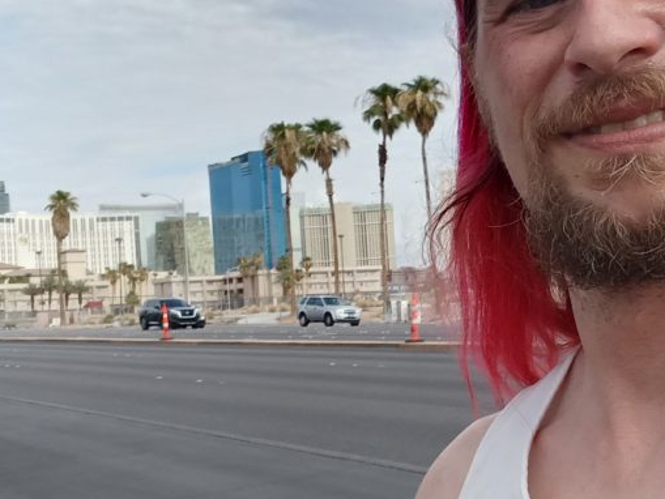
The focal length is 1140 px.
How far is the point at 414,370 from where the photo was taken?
19.0 meters

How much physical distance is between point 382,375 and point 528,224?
56.0 ft

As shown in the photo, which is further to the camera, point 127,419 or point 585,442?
point 127,419

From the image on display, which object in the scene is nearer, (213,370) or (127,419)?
(127,419)

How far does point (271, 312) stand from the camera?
2736 inches

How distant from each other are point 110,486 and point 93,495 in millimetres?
377

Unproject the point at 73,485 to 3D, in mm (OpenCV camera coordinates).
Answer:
(-2268, 2079, 10178)

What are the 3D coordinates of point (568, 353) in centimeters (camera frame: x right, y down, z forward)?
(34, 15, 163)

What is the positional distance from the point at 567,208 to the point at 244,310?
2900 inches

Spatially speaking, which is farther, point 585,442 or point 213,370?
point 213,370

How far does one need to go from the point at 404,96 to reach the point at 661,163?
46.3 metres

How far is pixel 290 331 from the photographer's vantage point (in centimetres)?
4366

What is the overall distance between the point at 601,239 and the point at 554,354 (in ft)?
1.68

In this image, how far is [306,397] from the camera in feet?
51.9

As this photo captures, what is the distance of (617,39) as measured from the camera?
116 centimetres

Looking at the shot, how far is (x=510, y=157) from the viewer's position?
4.41 feet

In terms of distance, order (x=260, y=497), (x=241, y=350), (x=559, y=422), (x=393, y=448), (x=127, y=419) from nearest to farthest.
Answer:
(x=559, y=422) < (x=260, y=497) < (x=393, y=448) < (x=127, y=419) < (x=241, y=350)

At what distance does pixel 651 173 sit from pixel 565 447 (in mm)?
398

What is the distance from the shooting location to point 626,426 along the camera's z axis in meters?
1.29

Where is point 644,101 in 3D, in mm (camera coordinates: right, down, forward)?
(322, -153, 1160)

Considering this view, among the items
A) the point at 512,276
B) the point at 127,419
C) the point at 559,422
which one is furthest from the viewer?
the point at 127,419

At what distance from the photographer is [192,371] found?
22.6 m

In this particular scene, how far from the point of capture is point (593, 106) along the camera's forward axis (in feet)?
3.90
